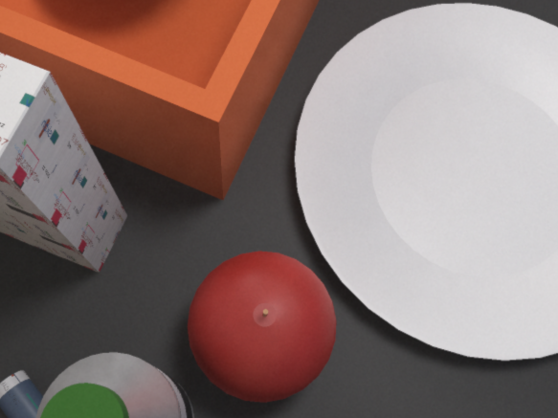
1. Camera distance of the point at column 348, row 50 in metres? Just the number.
0.447
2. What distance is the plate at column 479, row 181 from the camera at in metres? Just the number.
0.440
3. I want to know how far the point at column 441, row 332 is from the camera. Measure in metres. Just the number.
0.394
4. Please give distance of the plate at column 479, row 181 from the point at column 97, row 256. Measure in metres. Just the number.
0.253
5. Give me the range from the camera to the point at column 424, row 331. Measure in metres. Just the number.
0.393
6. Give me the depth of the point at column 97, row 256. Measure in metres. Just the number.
0.391
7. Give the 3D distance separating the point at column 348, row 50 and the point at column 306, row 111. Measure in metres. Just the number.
0.056
